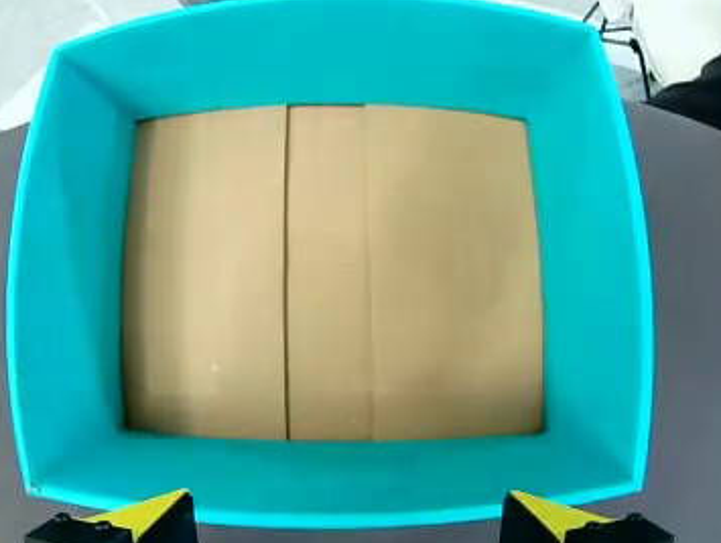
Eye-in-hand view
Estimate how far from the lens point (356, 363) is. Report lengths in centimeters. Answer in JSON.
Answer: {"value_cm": 32}
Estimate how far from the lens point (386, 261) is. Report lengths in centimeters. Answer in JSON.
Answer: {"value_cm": 34}
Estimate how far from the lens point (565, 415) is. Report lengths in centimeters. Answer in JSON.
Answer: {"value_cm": 29}
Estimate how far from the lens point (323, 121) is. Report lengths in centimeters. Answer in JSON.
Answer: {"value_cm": 35}
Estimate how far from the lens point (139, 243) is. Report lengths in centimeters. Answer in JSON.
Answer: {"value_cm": 33}
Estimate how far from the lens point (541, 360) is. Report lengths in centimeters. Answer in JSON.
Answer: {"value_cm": 33}
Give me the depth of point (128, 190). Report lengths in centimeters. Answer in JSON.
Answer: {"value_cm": 34}
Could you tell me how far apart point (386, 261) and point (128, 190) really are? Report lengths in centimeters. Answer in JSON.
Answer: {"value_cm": 24}
